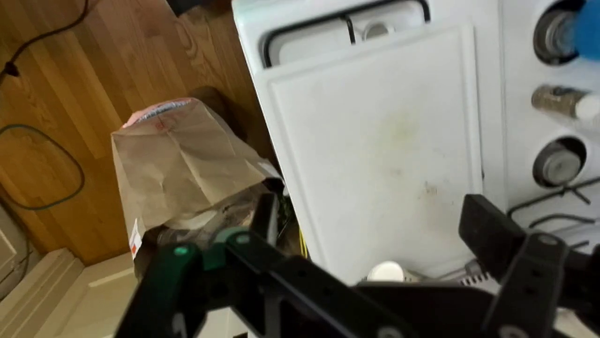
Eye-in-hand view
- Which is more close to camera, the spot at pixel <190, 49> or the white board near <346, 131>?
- the white board near <346, 131>
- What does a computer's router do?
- Directs data between networks
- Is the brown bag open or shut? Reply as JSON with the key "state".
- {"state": "open"}
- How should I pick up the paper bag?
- Gently, supporting it from underneath
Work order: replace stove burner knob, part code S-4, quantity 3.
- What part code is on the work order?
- S-4
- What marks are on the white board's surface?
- It has a faint yellowish stain and some small brownish marks.
